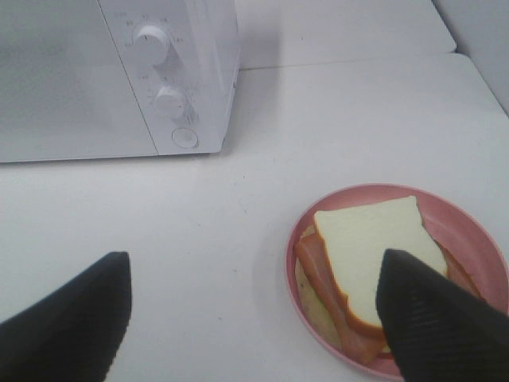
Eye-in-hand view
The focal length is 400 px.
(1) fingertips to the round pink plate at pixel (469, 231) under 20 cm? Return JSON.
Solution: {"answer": false}
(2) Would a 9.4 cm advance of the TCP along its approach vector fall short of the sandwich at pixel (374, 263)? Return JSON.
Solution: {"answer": true}
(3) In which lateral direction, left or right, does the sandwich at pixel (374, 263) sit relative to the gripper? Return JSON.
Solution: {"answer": "right"}
